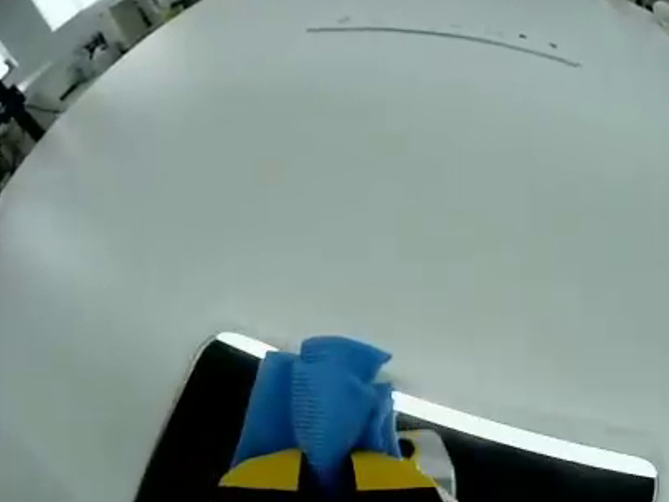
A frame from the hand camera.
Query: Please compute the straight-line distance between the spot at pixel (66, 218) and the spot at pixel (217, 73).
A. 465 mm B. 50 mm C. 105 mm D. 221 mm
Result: D.
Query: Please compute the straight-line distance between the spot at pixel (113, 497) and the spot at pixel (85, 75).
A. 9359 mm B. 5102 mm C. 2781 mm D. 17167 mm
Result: B.
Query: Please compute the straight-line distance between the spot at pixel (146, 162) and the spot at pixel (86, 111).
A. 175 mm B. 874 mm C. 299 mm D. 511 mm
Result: C.
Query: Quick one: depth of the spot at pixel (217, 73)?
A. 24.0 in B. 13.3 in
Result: B.
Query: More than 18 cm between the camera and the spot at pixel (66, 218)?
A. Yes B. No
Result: A.
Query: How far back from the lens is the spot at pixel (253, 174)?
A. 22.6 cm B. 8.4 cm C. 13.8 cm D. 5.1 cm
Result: A.
